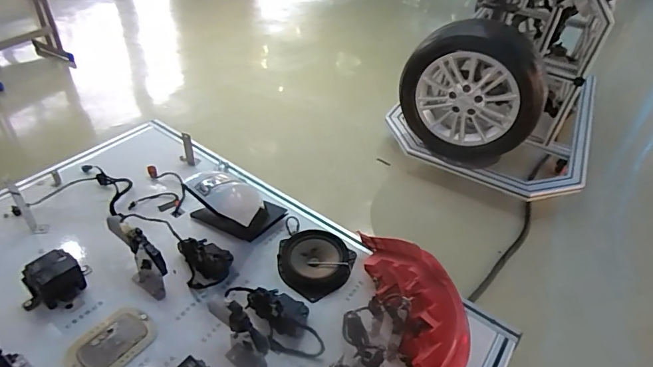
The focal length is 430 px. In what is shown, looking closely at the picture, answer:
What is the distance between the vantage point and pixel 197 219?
43.66 inches

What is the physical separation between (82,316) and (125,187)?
375mm

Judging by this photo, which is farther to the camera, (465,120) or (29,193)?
(465,120)

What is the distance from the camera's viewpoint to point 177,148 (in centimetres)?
129.7

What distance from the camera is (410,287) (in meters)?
0.81

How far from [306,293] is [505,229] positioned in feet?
3.67

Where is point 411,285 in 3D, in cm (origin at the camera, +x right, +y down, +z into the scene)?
(16.1, 19.3, 81.2)

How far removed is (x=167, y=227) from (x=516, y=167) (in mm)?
1770

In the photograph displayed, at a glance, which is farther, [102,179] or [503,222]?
[503,222]

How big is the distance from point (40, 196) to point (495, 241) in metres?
1.57

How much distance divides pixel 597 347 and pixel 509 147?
0.79 m

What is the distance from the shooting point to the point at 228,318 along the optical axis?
0.80 m

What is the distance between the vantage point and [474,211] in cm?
185.6

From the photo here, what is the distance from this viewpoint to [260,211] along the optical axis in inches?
41.24

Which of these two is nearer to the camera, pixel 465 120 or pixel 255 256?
pixel 255 256

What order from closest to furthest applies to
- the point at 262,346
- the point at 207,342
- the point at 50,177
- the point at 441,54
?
the point at 262,346, the point at 207,342, the point at 50,177, the point at 441,54

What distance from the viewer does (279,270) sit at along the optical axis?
3.334 feet

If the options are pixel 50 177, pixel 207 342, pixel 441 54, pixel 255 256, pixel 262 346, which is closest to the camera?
pixel 262 346

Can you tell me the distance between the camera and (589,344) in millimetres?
1326

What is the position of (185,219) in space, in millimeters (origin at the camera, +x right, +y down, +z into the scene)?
(-365, 92, 1113)

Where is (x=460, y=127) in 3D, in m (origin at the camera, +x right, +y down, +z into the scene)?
(0.580, -0.240, 1.854)

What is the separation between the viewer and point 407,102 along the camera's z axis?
188.7cm

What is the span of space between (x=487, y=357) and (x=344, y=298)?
0.32 meters
